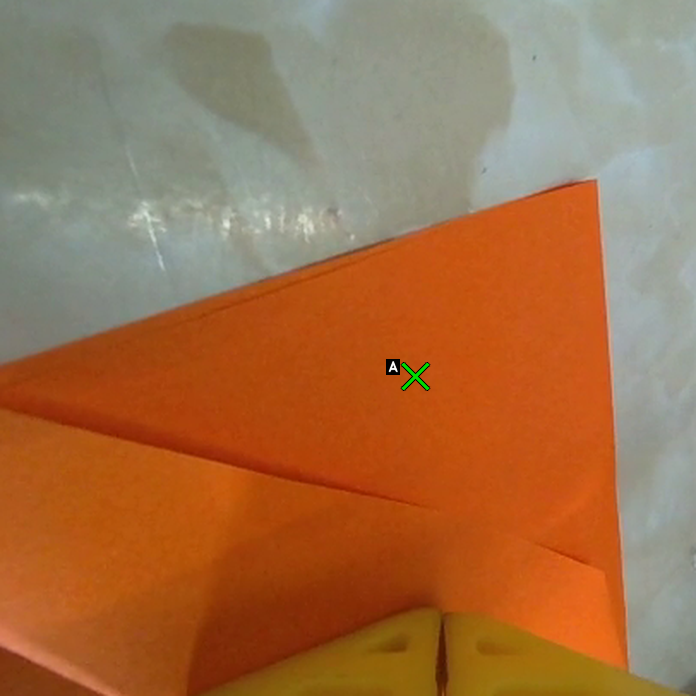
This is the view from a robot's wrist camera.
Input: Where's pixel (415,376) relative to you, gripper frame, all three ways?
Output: Left 3 mm, then up 40 mm, then forward 2 mm.
